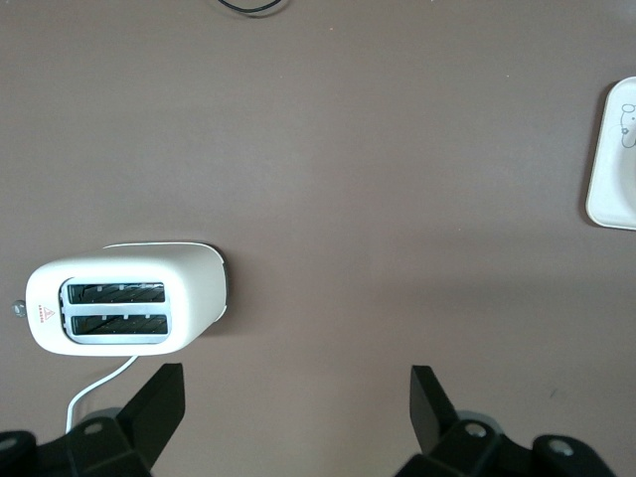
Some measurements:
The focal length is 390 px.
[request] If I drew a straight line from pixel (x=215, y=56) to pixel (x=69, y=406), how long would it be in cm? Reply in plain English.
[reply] From pixel (x=215, y=56) to pixel (x=69, y=406) it is 65.7 cm.
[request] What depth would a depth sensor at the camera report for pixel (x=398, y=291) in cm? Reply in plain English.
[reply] Pixel (x=398, y=291) is at a depth of 62.5 cm.
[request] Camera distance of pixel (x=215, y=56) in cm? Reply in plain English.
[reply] The image puts pixel (x=215, y=56) at a depth of 60.2 cm.
